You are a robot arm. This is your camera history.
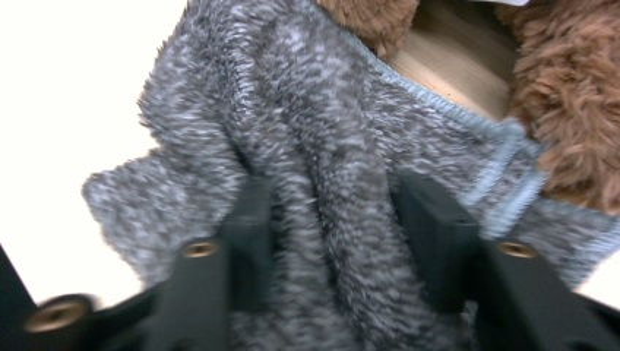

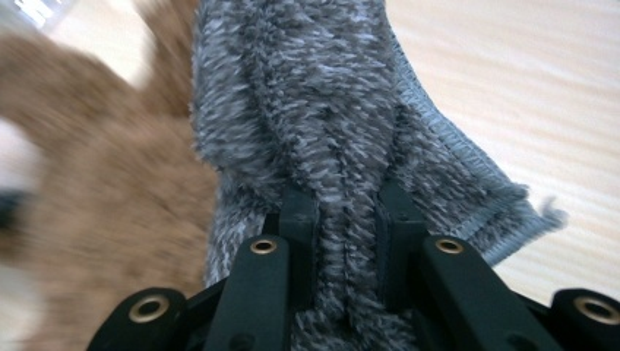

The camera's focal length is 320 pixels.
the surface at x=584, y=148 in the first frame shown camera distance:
8.9 cm.
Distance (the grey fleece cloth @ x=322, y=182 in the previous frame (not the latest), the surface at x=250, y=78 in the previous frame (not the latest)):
3.9 cm.
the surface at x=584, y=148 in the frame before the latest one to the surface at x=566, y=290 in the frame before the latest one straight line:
5.5 cm.
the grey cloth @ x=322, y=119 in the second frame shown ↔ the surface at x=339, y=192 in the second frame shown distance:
2.0 cm.
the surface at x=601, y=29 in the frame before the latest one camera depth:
9.1 cm.
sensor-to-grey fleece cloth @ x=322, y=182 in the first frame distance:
8.9 cm.
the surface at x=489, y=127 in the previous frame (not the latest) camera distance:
9.3 cm.
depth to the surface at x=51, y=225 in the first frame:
11.2 cm.
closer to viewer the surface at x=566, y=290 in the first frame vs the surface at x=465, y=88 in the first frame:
The surface at x=566, y=290 in the first frame.
